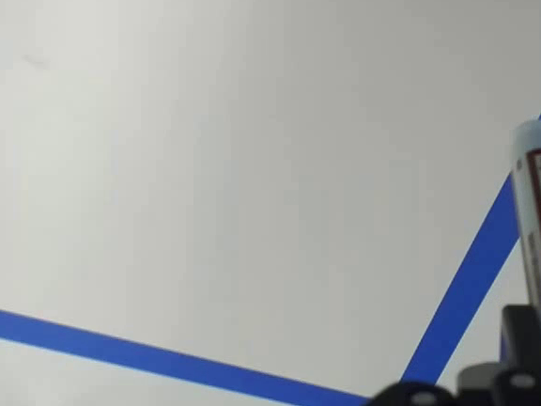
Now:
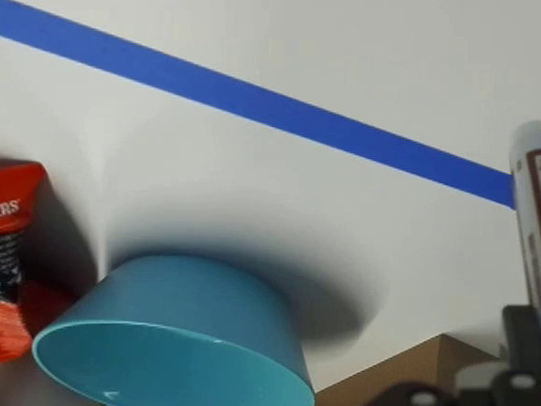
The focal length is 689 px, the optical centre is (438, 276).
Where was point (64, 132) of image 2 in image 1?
[20, 403]
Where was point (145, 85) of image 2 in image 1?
[89, 360]
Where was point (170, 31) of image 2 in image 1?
[111, 320]
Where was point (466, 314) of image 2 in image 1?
out of view
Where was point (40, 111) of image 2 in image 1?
[4, 388]
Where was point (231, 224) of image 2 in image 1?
out of view
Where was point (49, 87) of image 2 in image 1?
[14, 369]
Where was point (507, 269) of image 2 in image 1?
out of view
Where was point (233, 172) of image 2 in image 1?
out of view
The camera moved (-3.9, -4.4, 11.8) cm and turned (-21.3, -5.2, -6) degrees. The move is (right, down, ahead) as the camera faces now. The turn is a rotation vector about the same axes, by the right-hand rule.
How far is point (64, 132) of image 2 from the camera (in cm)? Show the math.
Match in image 1: (20, 403)
Lens distortion: small
With the camera's turn undone = (20, 403) rotated by (21.3, 5.2, 6) degrees = (100, 104)
Disparity in x = 100 − 64 = 36 px
Pixels from centre = 100 − 438 = -338 px
Depth = (focal length × move right − pixels from centre × move ahead) ÷ disparity = (689 × (-3.9) − (-338) × 11.8) ÷ 36 = (-2687.1 − (-3988.4)) ÷ 36 = 1301.3 ÷ 36 = 36.1 cm
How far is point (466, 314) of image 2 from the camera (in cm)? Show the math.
Match in image 1: out of view, so can't triangulate
Depth ≈ 49.0 cm
